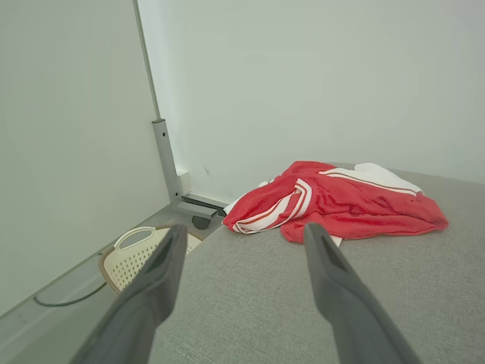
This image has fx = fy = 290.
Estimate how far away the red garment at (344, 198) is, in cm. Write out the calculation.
Real size ≈ 26.8 cm
Opposite edges: (232, 206), (423, 193)
Size in pixels = sqrt((423 - 232)^2 + (206 - 193)^2) = 191 px
Depth = focal length * real size / size in pixels = 290 * 26.8 / 191 = 40.7 cm
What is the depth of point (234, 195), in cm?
101.8
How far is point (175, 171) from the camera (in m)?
1.020
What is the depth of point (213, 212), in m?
1.032
